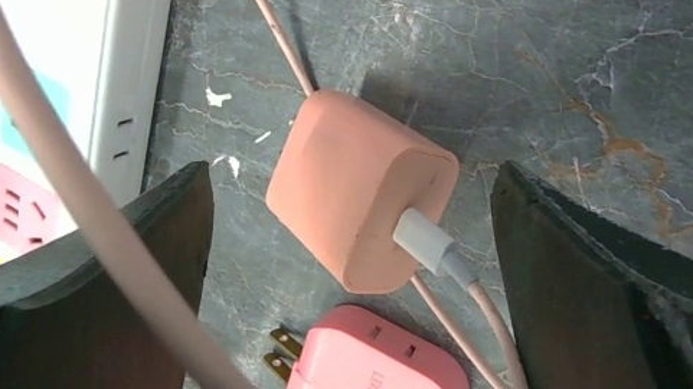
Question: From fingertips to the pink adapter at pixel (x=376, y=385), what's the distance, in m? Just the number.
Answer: 0.087

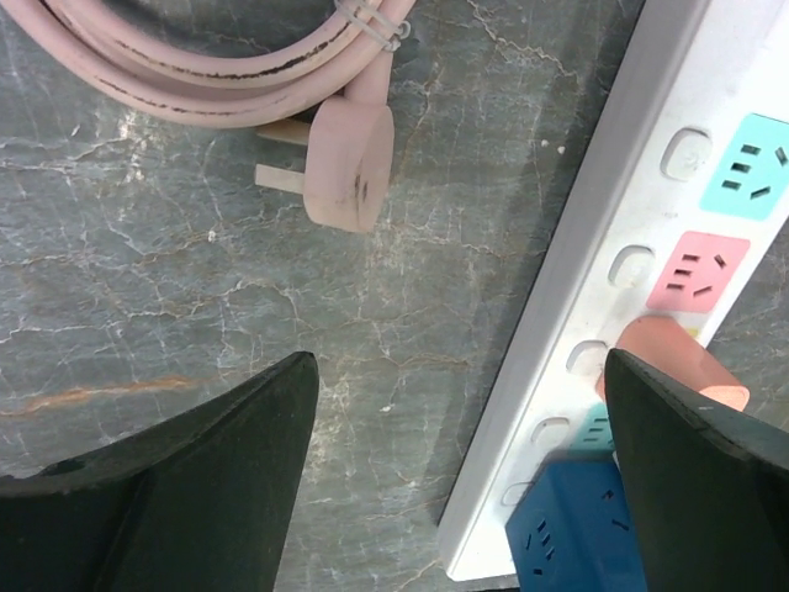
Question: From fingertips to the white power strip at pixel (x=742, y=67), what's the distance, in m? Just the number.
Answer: 0.121

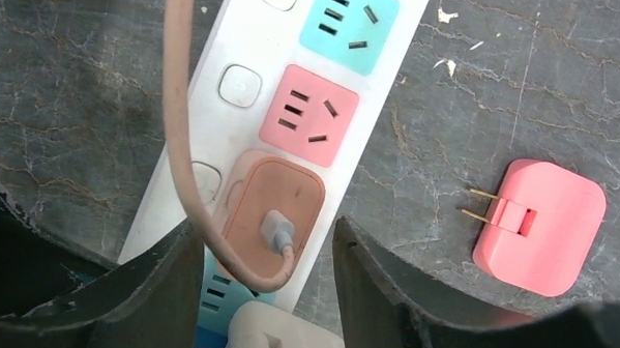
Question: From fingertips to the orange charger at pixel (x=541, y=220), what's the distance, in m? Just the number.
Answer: 0.159

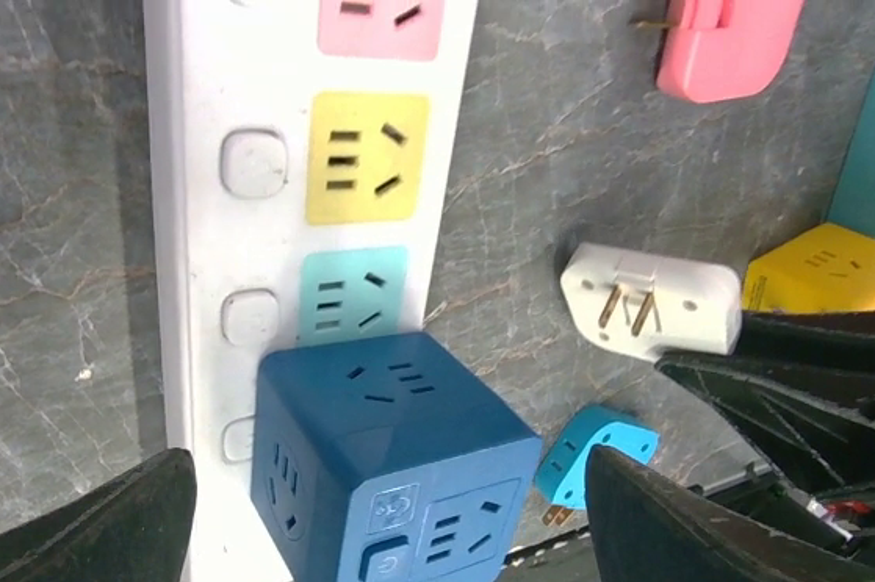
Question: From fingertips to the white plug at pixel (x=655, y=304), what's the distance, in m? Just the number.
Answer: 0.154

